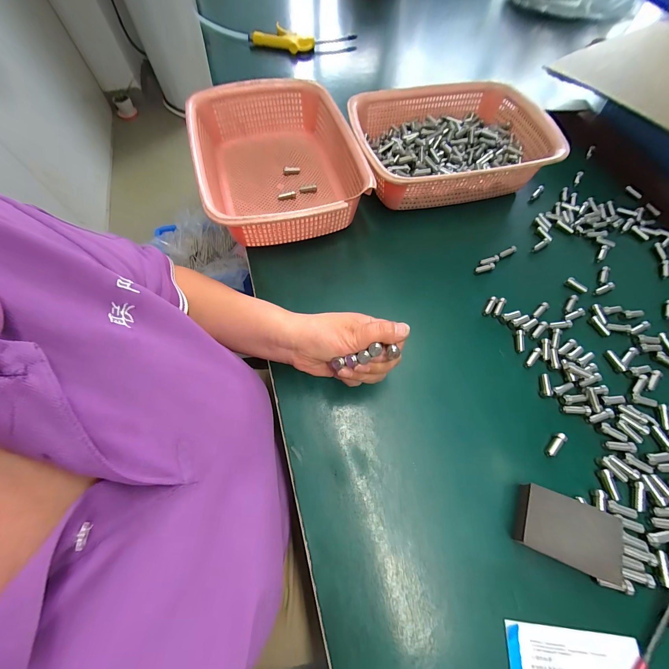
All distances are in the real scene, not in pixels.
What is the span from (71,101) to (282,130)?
2.369 metres

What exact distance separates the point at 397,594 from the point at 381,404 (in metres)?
0.162

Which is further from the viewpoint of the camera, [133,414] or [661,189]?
[661,189]

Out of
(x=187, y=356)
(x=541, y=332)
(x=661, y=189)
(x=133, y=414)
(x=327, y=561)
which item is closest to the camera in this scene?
(x=133, y=414)

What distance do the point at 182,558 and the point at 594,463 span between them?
379 mm

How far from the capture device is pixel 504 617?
245 millimetres

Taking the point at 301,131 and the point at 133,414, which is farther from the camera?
the point at 301,131

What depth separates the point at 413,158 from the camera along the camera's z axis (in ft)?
1.410

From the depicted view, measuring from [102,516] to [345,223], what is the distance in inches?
15.27

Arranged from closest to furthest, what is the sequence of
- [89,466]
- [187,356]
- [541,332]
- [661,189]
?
[89,466] → [187,356] → [541,332] → [661,189]

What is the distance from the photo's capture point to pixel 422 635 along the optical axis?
0.237m

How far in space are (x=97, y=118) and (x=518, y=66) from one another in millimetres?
2519

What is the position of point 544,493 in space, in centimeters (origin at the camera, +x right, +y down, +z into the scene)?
(19.1, 14.4, 26.3)

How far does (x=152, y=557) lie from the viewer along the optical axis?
16.6 cm

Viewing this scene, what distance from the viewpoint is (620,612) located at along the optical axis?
24.4cm

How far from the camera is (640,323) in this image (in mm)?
362

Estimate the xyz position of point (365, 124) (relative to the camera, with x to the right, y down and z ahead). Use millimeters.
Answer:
(52, -356, 492)

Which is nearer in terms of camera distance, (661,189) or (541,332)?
(541,332)

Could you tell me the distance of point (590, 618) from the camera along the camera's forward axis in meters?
0.244

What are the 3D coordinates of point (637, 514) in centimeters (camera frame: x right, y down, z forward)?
(28.5, 16.9, 27.3)

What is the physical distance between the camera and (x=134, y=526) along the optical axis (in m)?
0.166

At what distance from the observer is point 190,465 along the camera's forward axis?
0.649ft

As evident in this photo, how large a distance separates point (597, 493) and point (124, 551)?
0.388 m
